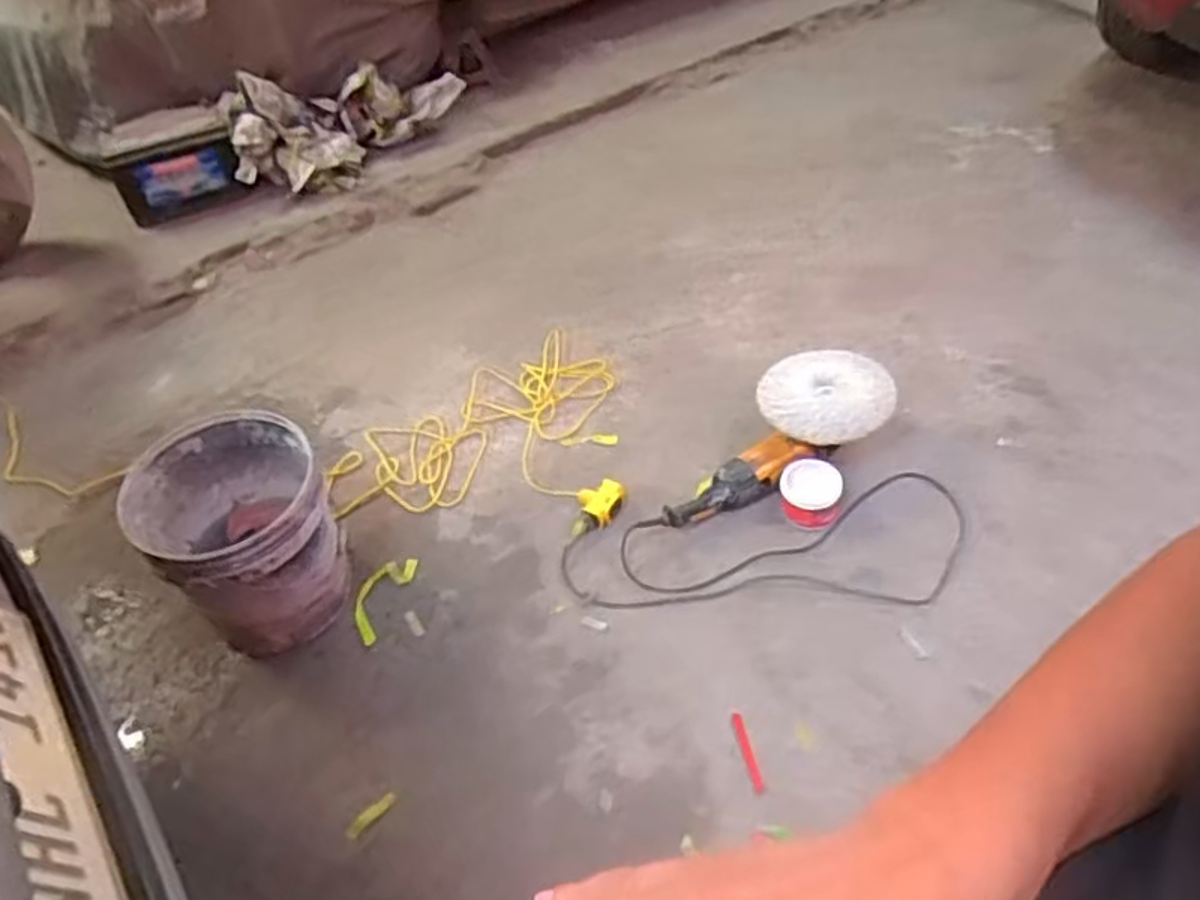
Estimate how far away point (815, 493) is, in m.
1.605
